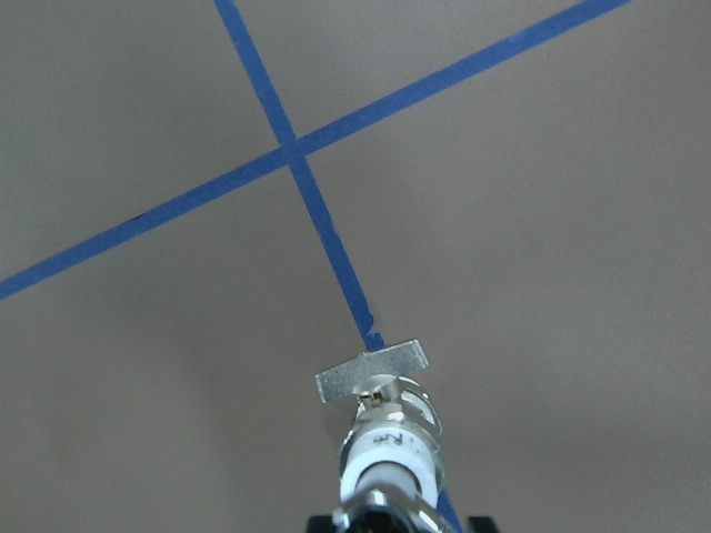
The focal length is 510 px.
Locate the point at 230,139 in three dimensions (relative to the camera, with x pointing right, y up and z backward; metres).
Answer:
(-0.068, 0.068, -0.278)

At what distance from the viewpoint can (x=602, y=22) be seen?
251 millimetres

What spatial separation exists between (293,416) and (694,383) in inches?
8.02

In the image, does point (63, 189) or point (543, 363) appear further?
point (63, 189)

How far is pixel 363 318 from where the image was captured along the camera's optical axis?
0.27 m

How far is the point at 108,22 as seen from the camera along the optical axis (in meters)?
0.28

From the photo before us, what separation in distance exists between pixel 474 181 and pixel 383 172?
0.05 m

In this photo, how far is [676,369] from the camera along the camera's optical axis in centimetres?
25.2

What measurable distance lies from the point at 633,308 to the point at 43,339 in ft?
1.06

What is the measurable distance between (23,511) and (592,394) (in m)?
0.33

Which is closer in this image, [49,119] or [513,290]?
[513,290]

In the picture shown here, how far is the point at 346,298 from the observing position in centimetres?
27.3

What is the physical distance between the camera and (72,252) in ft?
0.96

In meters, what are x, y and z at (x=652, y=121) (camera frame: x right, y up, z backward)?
(0.145, 0.070, -0.249)

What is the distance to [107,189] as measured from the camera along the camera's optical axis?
28.9 centimetres

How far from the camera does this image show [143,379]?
29.0 cm

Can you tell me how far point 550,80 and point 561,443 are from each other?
7.21 inches

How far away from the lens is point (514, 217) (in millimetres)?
260

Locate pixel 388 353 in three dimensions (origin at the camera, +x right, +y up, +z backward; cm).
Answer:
(1.4, -3.9, -22.4)

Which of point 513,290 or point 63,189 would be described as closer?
point 513,290
